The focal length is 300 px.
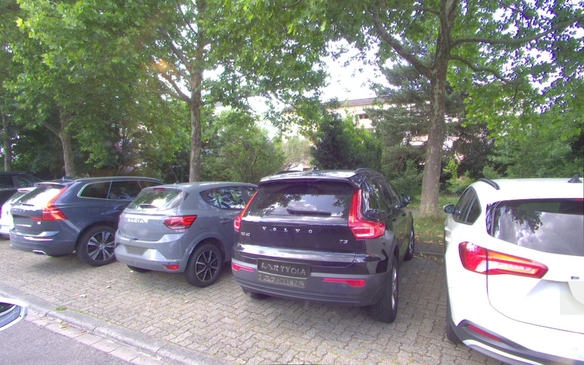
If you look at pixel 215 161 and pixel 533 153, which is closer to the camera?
pixel 533 153

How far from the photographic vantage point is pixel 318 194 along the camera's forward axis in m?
3.07

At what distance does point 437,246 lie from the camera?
644cm

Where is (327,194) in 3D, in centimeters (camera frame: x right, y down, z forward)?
(35, 6, 293)

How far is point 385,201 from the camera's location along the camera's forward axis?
3637 millimetres

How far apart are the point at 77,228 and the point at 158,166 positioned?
29.7 metres

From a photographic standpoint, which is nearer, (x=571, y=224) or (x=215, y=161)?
(x=571, y=224)

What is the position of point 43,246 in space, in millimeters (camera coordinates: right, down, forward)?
(-4216, 948, 5047)

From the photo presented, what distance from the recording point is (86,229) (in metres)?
5.77

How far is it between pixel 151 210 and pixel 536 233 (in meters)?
4.28

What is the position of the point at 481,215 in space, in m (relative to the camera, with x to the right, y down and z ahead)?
(1.57, 0.22, 2.48)

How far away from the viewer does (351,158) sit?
50.6 feet

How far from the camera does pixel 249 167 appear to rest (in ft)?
68.8

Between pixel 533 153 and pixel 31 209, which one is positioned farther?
pixel 533 153

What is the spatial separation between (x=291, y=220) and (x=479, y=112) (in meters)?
12.5

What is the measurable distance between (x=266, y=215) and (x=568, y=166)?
1978cm

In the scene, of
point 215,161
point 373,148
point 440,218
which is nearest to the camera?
point 440,218

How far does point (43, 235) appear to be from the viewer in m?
5.05

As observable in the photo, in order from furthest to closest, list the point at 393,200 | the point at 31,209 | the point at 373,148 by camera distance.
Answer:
the point at 373,148, the point at 31,209, the point at 393,200

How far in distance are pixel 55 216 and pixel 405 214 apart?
5.78 meters

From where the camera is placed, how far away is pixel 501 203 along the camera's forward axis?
89.0 inches

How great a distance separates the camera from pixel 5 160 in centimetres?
2762

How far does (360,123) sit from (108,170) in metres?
21.7
